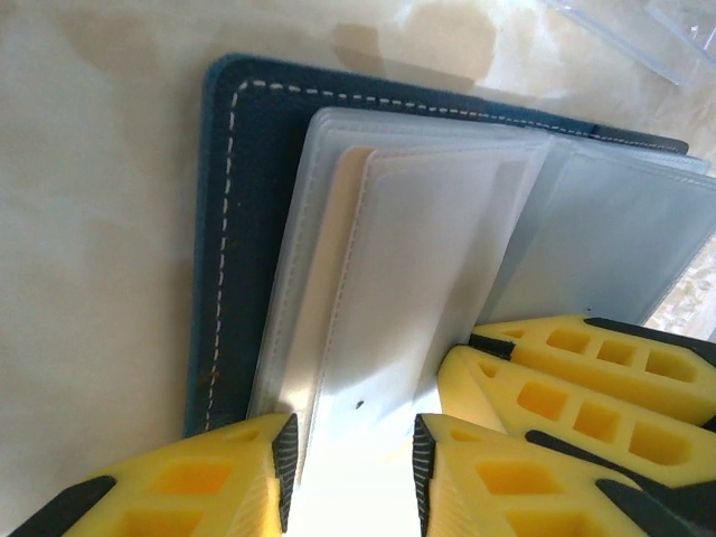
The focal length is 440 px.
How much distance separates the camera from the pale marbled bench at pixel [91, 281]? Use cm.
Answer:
Roughly 6.4 cm.
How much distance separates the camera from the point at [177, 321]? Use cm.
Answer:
Roughly 7.6 cm.
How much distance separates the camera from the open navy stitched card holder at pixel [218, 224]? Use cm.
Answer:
Roughly 6.7 cm.
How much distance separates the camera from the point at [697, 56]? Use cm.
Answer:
Roughly 14.6 cm.
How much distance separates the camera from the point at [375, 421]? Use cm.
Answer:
Roughly 11.9 cm.
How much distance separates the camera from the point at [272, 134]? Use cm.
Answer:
Roughly 6.5 cm.
